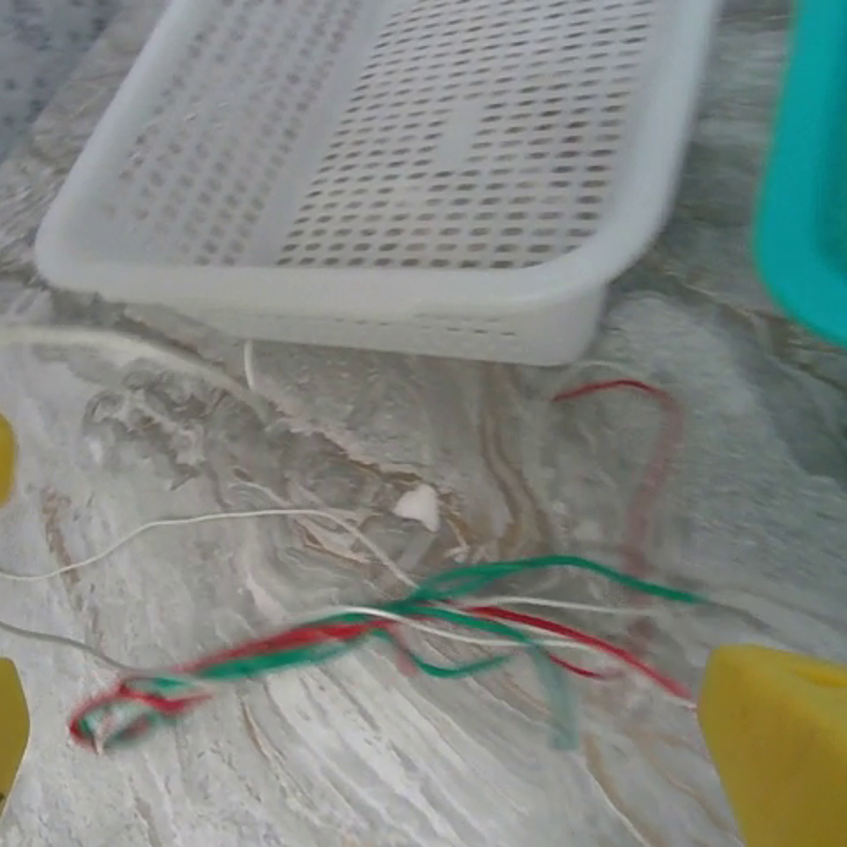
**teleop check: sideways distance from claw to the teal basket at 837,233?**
Right 116 mm

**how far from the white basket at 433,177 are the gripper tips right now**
319 mm

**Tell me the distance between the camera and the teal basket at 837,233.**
165 mm

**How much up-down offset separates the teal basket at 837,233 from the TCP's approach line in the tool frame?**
Up 43 mm

